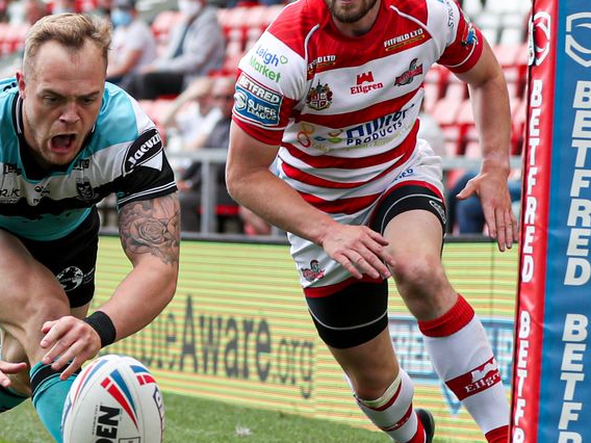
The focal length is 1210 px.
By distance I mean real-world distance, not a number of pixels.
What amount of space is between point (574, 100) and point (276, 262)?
4.47 meters

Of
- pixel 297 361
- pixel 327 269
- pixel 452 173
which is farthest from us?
pixel 452 173

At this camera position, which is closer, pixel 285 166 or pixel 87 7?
pixel 285 166

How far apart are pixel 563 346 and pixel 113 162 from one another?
1.80 metres

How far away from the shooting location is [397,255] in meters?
4.56

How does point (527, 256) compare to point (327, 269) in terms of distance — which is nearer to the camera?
point (527, 256)

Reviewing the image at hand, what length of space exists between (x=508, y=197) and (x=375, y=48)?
0.81 m

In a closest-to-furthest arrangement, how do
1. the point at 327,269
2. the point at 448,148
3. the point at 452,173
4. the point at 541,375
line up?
the point at 541,375
the point at 327,269
the point at 452,173
the point at 448,148

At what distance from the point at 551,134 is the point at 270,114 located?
139 centimetres

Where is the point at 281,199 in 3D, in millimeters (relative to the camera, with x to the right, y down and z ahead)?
(-53, -84, 4543)

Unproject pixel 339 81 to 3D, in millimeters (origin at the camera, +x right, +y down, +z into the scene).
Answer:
(171, -542, 4707)

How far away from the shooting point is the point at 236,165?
15.2 feet

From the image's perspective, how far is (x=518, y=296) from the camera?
3601 mm

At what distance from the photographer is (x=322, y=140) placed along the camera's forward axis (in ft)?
16.4

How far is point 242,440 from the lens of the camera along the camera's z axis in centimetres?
637

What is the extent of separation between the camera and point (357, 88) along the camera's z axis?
15.6 feet

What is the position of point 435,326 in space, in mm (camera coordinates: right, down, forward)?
(536, 401, 4661)

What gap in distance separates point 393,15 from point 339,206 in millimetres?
853

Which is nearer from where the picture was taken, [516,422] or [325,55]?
[516,422]

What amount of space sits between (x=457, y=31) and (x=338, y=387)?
2.86 m

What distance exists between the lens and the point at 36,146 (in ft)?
14.3

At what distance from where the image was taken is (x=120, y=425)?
384cm

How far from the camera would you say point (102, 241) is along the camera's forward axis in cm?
901
